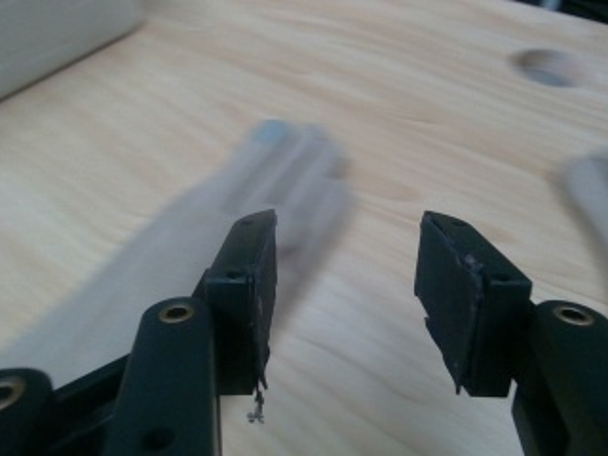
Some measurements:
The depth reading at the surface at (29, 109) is 27.4 cm.
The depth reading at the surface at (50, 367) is 16.9 cm.
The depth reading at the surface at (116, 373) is 6.1 cm.
